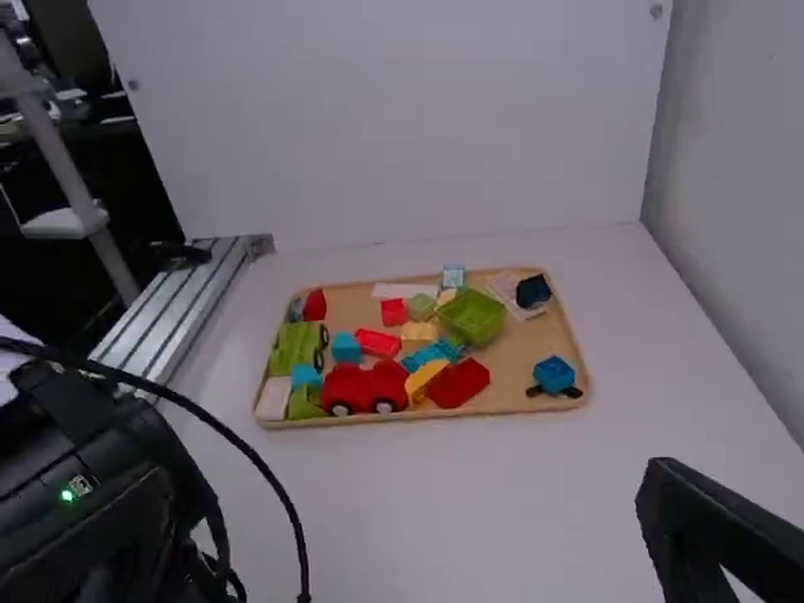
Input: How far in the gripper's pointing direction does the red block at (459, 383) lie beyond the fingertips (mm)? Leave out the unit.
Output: 376
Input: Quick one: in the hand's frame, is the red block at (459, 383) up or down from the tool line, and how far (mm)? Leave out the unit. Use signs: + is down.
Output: 235
